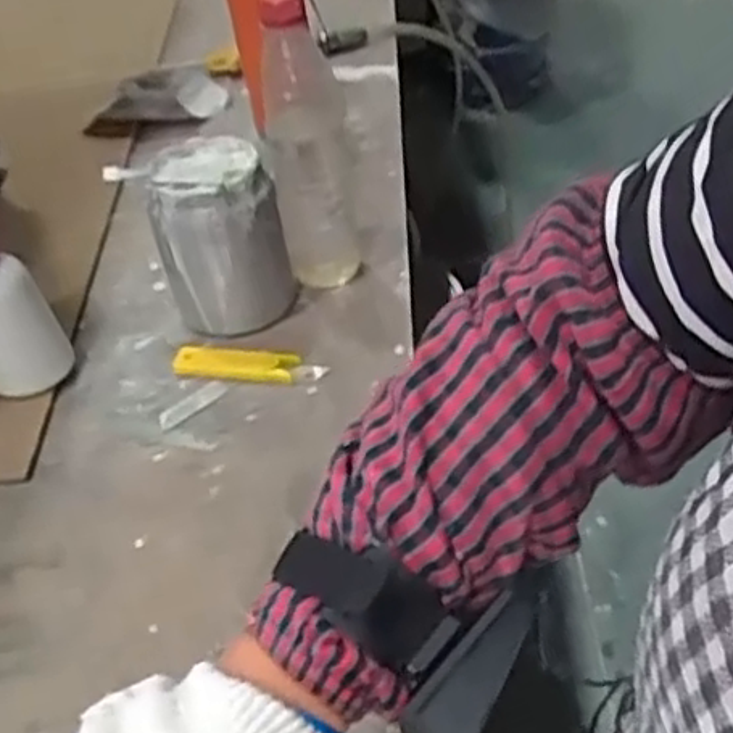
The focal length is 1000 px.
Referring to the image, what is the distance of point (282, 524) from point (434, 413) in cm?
25.5

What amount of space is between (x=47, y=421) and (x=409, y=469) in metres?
0.40

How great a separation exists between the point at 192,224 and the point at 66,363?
0.446 ft

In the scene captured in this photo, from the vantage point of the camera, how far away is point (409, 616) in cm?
36.7

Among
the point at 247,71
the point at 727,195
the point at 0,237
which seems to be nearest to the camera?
the point at 727,195

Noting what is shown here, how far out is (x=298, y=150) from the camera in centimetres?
72.4

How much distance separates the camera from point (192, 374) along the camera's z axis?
725mm

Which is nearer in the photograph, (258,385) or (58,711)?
(58,711)

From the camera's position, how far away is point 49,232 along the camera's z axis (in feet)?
3.12

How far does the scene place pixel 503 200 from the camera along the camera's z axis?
2.12 metres

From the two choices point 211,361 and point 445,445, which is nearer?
point 445,445

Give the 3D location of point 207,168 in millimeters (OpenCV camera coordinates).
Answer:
(-108, -133, 724)

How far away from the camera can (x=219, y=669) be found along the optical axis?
1.204 ft

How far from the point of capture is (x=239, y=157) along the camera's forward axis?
732 millimetres

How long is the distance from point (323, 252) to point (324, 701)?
1.535ft

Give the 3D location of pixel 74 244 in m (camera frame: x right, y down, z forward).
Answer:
(-0.264, -0.107, 0.958)

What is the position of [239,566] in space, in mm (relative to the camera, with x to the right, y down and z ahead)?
(-76, 120, 595)

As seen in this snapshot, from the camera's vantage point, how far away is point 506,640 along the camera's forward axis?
1.250 feet

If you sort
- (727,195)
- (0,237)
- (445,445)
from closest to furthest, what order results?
(727,195)
(445,445)
(0,237)

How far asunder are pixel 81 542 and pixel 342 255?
0.30 metres

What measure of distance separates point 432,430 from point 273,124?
0.40 meters

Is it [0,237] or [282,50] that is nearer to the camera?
[282,50]

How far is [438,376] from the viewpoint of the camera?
15.41 inches
